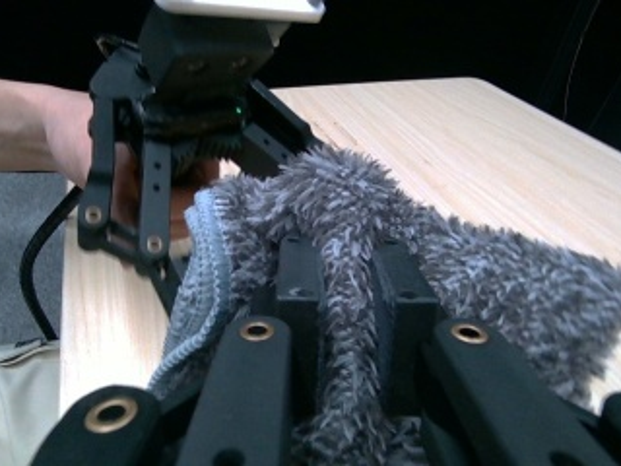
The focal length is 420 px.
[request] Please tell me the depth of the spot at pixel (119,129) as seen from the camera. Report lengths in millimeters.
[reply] 169 millimeters
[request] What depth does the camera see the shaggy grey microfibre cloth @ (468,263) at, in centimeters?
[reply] 9.5 centimeters
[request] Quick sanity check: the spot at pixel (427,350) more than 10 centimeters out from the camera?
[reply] no
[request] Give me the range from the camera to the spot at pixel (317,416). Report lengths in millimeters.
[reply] 78 millimeters
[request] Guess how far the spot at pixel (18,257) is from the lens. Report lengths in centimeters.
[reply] 118.9 centimeters
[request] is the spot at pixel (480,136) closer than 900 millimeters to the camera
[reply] yes
